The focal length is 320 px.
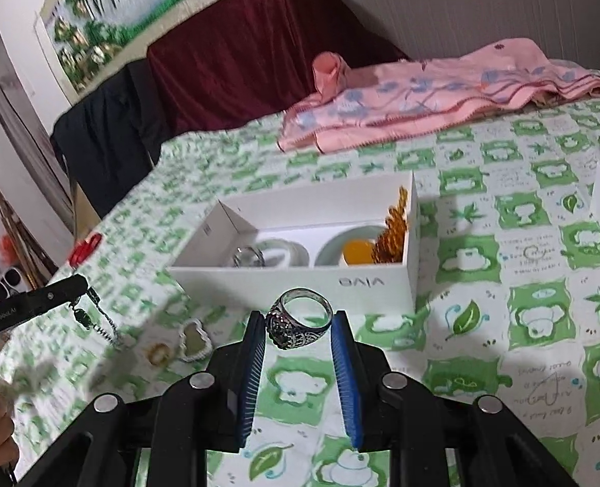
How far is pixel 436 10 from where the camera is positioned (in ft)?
1.679

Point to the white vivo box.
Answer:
[300, 280]

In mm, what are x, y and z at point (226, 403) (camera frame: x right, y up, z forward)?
(-18, -39, 70)

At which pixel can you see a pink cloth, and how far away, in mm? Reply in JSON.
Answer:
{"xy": [429, 97], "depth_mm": 371}

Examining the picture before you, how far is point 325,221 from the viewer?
0.275m

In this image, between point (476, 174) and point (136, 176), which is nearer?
point (476, 174)

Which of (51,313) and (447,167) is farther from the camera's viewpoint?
(51,313)

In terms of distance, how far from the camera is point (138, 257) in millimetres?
379

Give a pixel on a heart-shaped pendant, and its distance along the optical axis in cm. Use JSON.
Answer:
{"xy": [194, 342], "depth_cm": 23.0}

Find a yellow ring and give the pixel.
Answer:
(158, 353)

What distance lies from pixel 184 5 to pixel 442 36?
669 mm

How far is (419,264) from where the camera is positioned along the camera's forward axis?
0.208 m

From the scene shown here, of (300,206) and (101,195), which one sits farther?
(101,195)

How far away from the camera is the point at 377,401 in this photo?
7.0 cm

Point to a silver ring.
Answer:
(298,326)

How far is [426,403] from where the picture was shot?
0.064 meters

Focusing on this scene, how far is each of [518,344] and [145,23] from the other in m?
1.101

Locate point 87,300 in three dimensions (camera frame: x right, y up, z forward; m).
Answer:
(-0.278, -0.076, 0.345)

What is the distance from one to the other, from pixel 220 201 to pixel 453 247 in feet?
0.697

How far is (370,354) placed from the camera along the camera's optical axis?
0.294 feet

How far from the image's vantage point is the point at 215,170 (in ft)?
1.670

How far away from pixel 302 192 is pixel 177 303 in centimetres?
15.2
